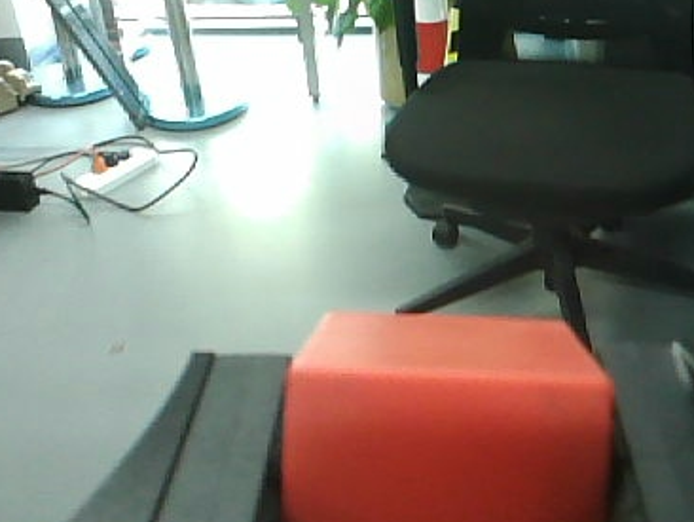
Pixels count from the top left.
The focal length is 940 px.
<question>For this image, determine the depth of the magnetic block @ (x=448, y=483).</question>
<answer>The magnetic block @ (x=448, y=483) sits about 4 inches away.</answer>
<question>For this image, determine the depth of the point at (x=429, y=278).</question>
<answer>The point at (x=429, y=278) sits about 74 inches away.</answer>
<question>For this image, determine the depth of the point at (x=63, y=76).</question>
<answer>The point at (x=63, y=76) sits about 115 inches away.</answer>
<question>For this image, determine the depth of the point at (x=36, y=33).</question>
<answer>The point at (x=36, y=33) sits about 122 inches away.</answer>
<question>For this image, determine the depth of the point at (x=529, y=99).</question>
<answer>The point at (x=529, y=99) sits about 60 inches away.</answer>
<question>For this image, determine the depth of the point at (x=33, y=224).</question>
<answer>The point at (x=33, y=224) sits about 88 inches away.</answer>
